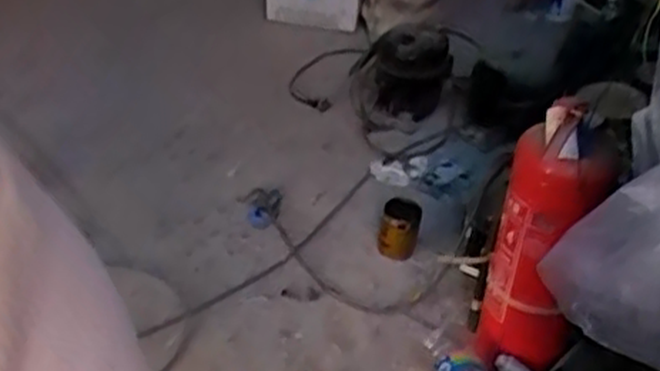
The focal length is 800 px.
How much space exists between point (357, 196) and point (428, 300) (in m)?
0.283

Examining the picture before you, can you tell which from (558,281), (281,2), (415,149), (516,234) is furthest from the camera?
(281,2)

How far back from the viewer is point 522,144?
0.990m

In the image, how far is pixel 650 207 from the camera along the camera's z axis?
590mm

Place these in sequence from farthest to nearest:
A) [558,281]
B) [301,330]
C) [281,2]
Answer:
1. [281,2]
2. [301,330]
3. [558,281]

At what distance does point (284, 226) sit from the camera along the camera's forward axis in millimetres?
1345

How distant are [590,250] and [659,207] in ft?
0.214

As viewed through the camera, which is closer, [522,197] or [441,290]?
[522,197]

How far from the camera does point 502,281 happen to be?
1086mm

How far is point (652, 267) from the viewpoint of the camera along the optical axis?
23.26 inches

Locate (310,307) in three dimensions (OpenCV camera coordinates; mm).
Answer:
(-31, 188, 1236)

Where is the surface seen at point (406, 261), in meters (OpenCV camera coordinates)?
(0.127, 0.125, 1.318)

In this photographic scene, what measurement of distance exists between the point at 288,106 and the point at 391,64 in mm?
281

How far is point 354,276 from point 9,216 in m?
1.118

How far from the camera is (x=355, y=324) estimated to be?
1219mm

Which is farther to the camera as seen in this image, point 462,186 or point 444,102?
point 444,102

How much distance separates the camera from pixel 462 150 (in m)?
1.584

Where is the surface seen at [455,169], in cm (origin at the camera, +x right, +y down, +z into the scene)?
(24.3, -3.2, 155.2)

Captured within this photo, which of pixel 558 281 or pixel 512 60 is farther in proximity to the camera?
pixel 512 60

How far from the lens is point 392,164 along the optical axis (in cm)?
153.9

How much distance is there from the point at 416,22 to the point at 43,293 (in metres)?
1.595

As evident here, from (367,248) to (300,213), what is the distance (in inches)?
5.05

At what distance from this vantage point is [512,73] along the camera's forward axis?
4.814 feet
